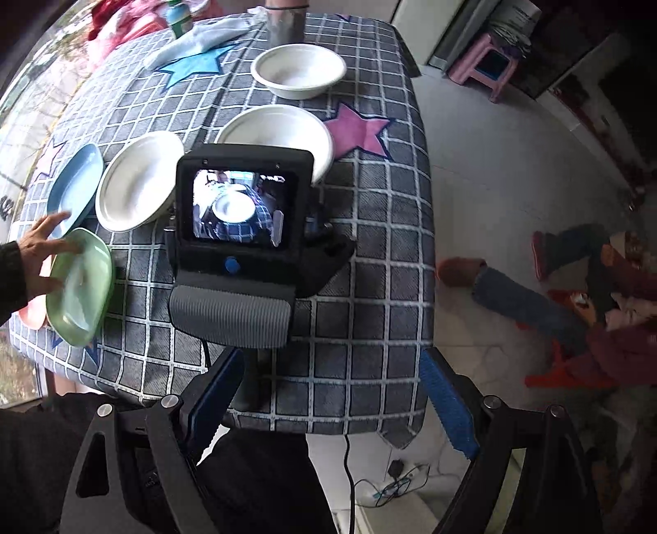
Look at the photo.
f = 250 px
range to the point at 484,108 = 109 cm
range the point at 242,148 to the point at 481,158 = 131 cm
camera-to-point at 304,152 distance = 13 cm
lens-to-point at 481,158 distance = 101 cm
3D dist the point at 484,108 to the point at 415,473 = 198 cm
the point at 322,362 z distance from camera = 25 cm
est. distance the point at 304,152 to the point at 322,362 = 19 cm
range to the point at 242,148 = 13 cm
